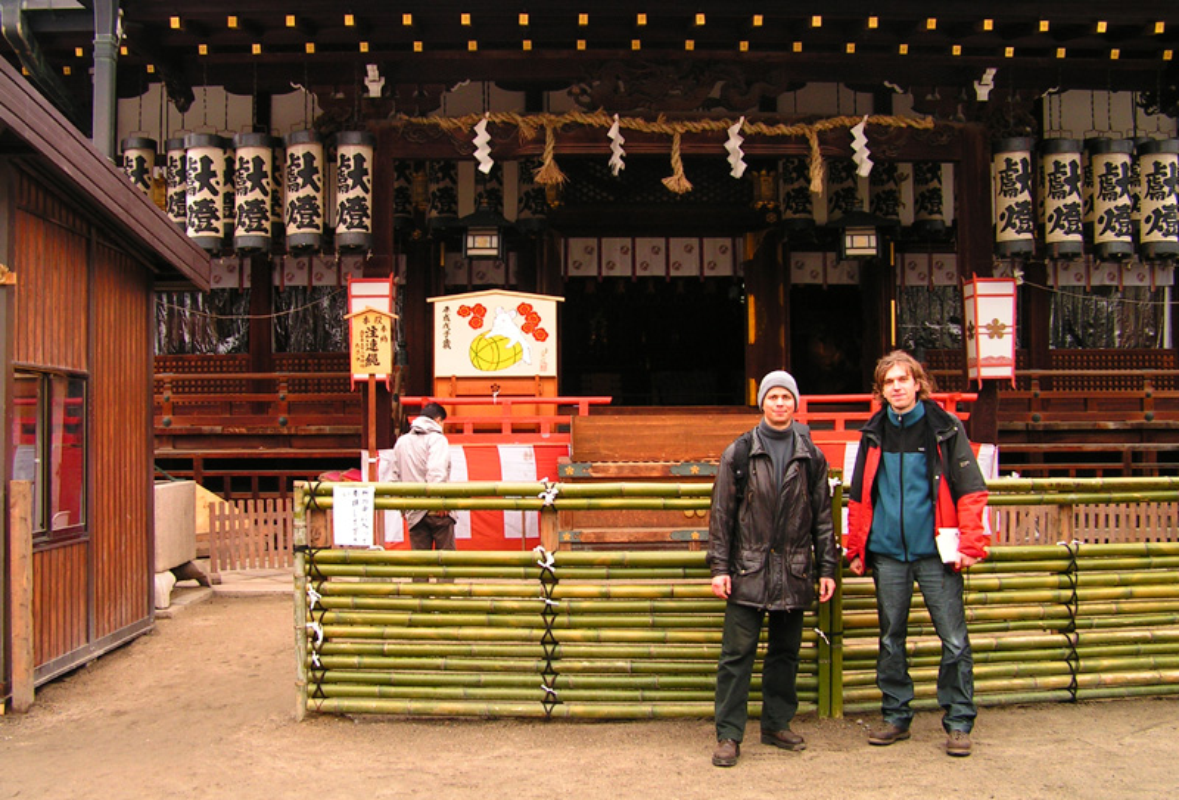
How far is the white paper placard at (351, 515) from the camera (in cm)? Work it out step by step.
Endpoints: (353, 484), (352, 546)
True size ≈ 31.2 cm
Size in the image = sqrt((353 - 352)^2 + (546 - 484)^2) = 62 px
Focal length ≈ 930 px
Distance = focal length * true size / size in the image = 930 * 31.2 / 62 = 468.0 cm
